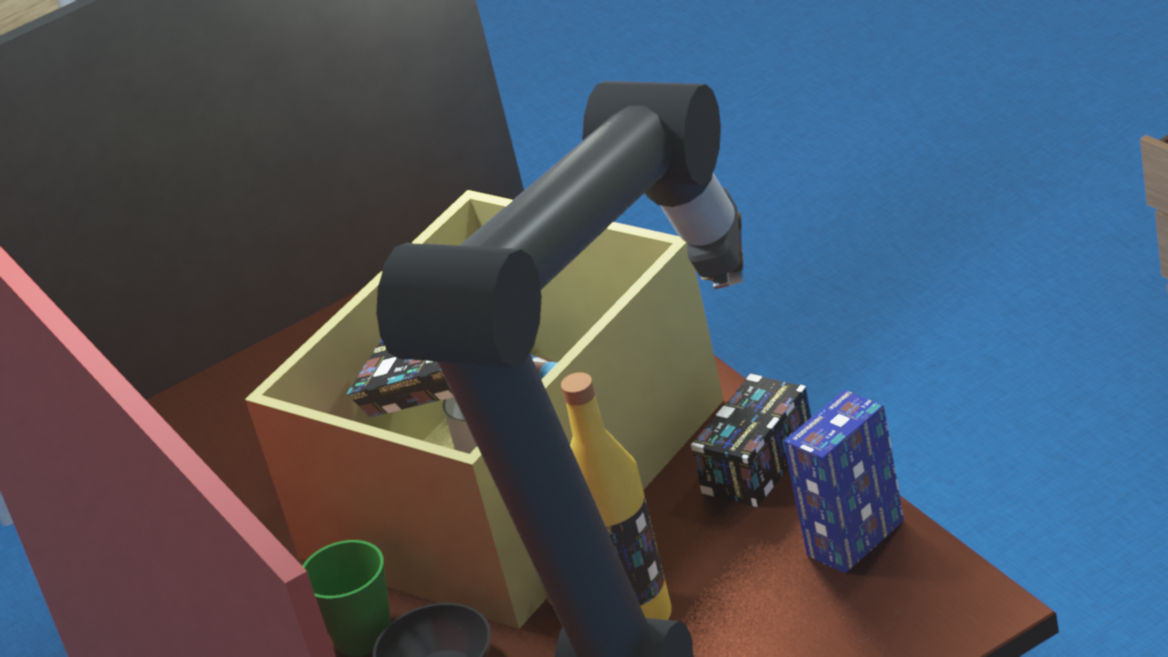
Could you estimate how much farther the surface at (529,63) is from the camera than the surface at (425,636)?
2.47 m
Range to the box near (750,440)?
3.04 m
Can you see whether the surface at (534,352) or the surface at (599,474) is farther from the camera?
The surface at (534,352)
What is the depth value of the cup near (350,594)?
2.93 m
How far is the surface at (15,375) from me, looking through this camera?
2.94 m
